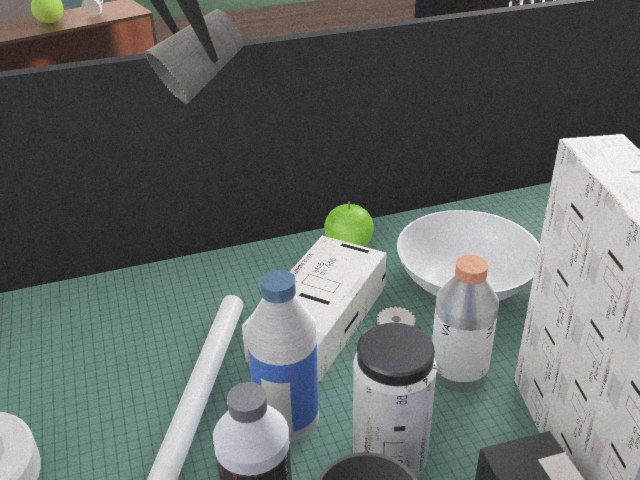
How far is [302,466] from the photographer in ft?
2.135

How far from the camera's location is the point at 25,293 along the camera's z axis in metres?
0.870

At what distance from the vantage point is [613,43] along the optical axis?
1.110 meters

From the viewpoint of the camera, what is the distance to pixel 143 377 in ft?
2.455

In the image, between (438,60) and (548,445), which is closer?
(548,445)

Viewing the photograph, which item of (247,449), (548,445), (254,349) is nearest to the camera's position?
(247,449)

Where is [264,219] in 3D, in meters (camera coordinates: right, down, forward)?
(-0.085, -0.031, 1.079)

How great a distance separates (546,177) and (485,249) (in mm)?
379

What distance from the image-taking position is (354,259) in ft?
2.705

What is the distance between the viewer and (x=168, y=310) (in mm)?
838

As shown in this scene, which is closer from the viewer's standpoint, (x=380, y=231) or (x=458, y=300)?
(x=458, y=300)

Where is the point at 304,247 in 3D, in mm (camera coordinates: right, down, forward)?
(-21, 10, 939)

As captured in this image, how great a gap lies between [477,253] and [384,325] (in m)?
0.344

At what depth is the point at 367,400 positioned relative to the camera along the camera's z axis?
57.9cm

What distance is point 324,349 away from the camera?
0.725 meters

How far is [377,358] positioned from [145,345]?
0.328m

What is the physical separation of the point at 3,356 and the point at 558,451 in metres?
0.581
